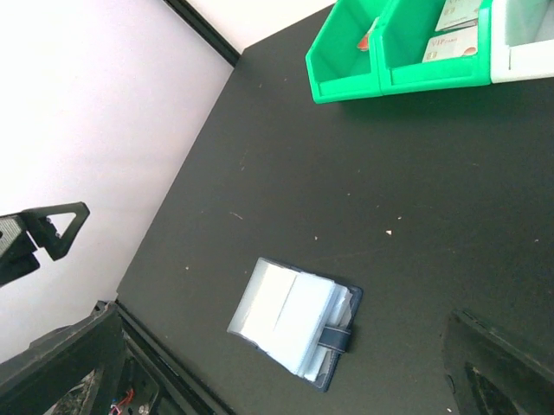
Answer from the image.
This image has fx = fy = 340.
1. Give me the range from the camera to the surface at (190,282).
About 55.7 cm from the camera.
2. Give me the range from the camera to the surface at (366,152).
About 42.1 cm from the camera.
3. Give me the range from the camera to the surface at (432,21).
About 42.3 cm from the camera.
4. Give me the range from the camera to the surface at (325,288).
About 34.5 cm from the camera.
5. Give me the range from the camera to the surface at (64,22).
About 71.1 cm from the camera.
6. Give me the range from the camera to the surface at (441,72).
About 34.5 cm from the camera.
